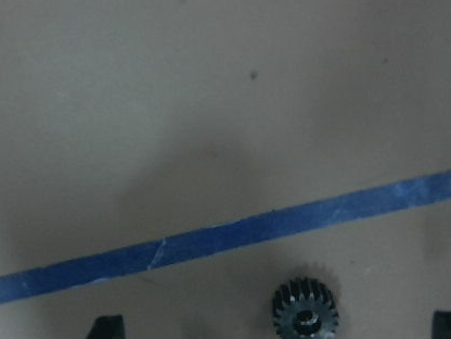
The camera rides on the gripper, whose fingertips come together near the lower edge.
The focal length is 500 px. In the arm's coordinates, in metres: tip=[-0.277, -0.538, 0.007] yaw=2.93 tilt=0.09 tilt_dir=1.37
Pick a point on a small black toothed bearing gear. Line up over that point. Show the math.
Small black toothed bearing gear: pixel (304, 310)
Spot straight below the gripper: (272, 306)
Gap right in the picture ~ 0.011 m
Gap up in the picture ~ -0.001 m
Picture right, in the arm's axes = (cos(yaw), sin(yaw)) = (cos(2.93), sin(2.93)) = (-0.978, 0.210)
Picture up, in the arm's axes = (-sin(yaw), cos(yaw)) = (-0.210, -0.978)
Move = gap right * picture right + gap up * picture up = 0.011 * (-0.978, 0.210) + (-0.001) * (-0.210, -0.978) = (-0.011, 0.003) m
Goal = tip + move = (-0.277, -0.538) + (-0.011, 0.003) = (-0.288, -0.535) m
Length of the move = sqrt((-0.011)**2 + 0.003**2) = 0.011 m
Lined up to begin with (within 0.02 m)? 0.011 < 0.02, so yes
